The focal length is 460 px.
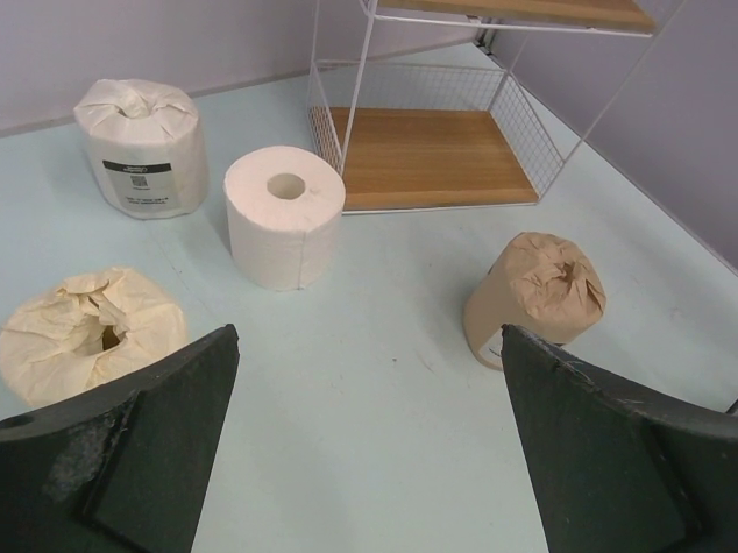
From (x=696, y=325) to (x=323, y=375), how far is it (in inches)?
19.20

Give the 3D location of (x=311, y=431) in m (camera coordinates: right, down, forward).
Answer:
(-0.052, 0.139, 0.407)

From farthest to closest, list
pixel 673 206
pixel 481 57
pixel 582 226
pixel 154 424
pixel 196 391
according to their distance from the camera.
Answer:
pixel 481 57 → pixel 673 206 → pixel 582 226 → pixel 196 391 → pixel 154 424

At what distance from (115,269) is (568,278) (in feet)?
1.207

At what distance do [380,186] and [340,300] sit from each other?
17.6cm

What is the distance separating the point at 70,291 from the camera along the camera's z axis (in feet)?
0.998

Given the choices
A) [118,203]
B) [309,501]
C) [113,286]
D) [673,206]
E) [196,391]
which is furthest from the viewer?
[673,206]

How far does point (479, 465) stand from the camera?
1.379ft

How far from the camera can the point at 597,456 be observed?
8.5 centimetres

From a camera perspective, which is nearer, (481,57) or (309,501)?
(309,501)

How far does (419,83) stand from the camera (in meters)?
0.758

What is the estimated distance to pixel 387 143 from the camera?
0.634 meters

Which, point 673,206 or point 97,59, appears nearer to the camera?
point 97,59

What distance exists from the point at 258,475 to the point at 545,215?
1.620ft

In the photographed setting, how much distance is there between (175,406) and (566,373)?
0.088 metres

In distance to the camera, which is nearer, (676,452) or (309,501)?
(676,452)

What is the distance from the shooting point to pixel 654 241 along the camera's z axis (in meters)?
0.654

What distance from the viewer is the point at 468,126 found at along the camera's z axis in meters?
0.698

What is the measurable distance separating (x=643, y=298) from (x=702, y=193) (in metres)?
0.272

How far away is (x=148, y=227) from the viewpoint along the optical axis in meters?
0.492

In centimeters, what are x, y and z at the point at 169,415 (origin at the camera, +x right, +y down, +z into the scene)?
(-4.4, 3.1, 10.0)

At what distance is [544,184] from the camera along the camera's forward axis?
2.205 feet

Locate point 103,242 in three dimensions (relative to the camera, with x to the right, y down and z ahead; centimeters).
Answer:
(-27.6, -3.5, 47.1)
